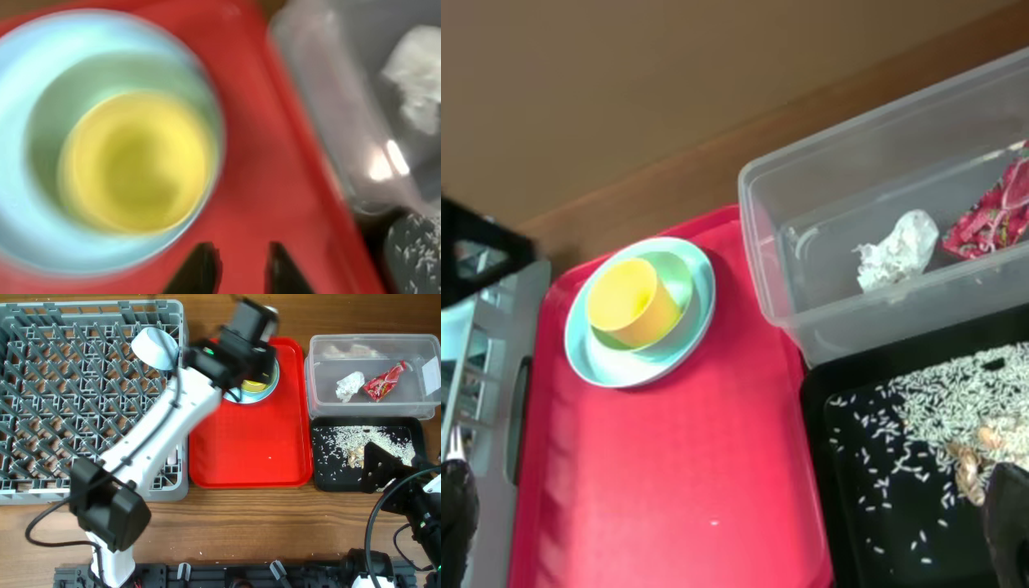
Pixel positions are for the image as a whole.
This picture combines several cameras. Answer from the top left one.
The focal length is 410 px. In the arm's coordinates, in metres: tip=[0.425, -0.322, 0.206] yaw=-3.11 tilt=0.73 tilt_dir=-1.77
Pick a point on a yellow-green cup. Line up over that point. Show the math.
Yellow-green cup: at (137, 162)
Where the gripper would land: (183, 235)
Error right in the image ≈ -0.031 m
Error up in the image ≈ 0.040 m
Image right, in the arm's axes = (cos(yaw), sin(yaw)) = (cos(-3.11), sin(-3.11)) = (-1.000, -0.032)
Image up, in the arm's axes = (-sin(yaw), cos(yaw)) = (0.032, -1.000)
Move = error right * image right + error up * image up = -0.031 * (-1.000, -0.032) + 0.040 * (0.032, -1.000) = (0.032, -0.039) m
New position = tip + move = (0.425, -0.322) + (0.032, -0.039) = (0.457, -0.361) m
Distance to move = sqrt(0.032^2 + (-0.039)^2) = 0.050 m
Lined up before the move (within 0.02 m)? 0.050 >= 0.02, so no
